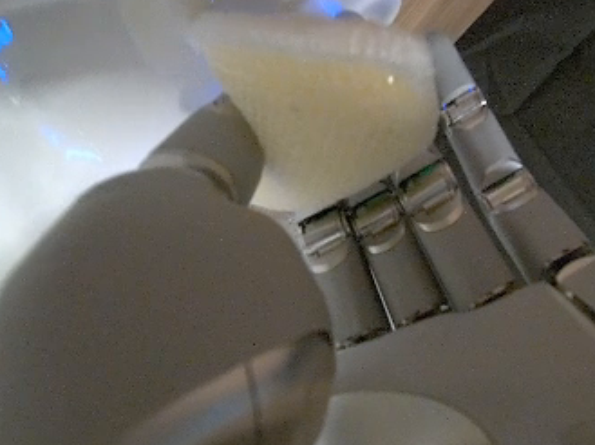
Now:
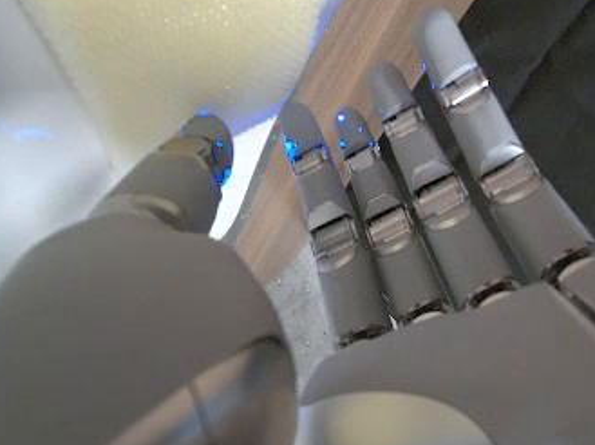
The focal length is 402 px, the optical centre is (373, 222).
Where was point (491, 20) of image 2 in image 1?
[526, 3]
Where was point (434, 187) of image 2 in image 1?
moved
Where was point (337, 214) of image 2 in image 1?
moved
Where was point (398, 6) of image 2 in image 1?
out of view
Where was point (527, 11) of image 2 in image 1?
out of view
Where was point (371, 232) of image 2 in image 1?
moved
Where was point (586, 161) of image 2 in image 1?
out of view
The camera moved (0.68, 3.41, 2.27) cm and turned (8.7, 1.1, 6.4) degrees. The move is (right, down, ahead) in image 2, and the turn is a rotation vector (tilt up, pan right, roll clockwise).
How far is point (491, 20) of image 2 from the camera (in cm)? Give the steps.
In image 1: (526, 3)
Lens distortion: small, but non-square pixels can throw off triangulation
Depth ~ 40.9 cm
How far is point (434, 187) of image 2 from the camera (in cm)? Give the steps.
In image 1: it moved, so can't triangulate
Depth ~ 11.6 cm
